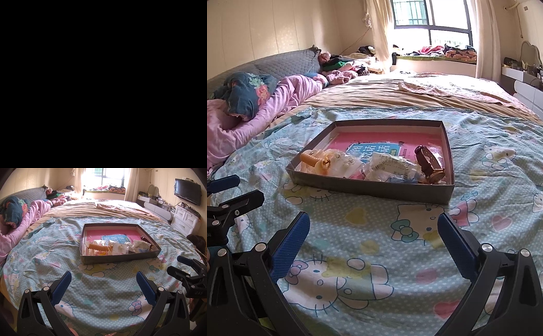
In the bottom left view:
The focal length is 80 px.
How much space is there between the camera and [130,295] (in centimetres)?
16.4

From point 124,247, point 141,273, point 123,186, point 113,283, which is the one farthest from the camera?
point 123,186

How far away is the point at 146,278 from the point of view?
3.37 inches

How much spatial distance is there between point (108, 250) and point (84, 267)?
89 mm

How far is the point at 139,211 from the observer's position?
831 mm

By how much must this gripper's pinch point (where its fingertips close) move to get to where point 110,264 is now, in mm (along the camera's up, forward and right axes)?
(-8, 113, 22)

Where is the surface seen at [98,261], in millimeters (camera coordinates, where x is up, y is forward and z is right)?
(-32, 234, -15)

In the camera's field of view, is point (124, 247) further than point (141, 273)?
Yes

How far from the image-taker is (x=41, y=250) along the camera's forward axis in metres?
0.272

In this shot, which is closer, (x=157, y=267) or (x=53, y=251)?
(x=157, y=267)

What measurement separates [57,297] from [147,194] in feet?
10.827

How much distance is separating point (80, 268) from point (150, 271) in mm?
227

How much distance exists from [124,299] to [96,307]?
0.066 metres

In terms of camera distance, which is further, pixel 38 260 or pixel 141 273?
pixel 38 260

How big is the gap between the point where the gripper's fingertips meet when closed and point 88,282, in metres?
0.081

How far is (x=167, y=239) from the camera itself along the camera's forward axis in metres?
0.384

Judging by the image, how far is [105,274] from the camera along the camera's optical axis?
8.33 inches

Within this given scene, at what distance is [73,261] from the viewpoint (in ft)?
0.786

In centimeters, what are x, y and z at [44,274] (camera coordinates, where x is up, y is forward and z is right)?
(-7.3, 18.4, -17.6)

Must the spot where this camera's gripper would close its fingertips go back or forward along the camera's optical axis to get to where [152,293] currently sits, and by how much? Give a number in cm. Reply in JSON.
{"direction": "back", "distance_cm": 7.0}

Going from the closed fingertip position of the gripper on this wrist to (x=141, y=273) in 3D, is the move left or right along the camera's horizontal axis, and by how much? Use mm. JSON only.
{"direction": "right", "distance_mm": 52}

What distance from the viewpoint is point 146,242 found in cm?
25.5

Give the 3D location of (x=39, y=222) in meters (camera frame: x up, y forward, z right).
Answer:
(0.264, 0.542, -0.600)

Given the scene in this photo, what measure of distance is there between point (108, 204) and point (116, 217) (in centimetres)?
62.2

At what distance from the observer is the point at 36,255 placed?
23.8 cm

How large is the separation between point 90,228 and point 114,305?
0.357 m

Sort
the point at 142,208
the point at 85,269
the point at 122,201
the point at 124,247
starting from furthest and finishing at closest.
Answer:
the point at 122,201 → the point at 142,208 → the point at 124,247 → the point at 85,269
